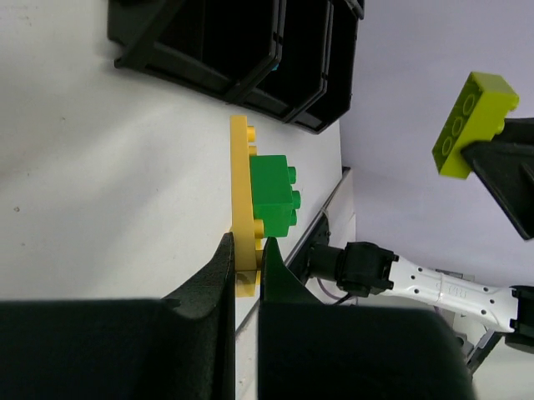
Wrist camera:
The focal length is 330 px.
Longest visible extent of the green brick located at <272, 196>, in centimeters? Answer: 4.1 centimeters.
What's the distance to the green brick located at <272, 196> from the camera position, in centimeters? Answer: Around 15.0 centimeters.
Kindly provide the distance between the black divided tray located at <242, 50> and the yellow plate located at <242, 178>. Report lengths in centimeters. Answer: That's roughly 19.5 centimeters.
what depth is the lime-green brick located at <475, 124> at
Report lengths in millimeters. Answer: Close to 194 millimeters.
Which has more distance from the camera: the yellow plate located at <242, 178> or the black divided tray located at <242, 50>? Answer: Probably the black divided tray.
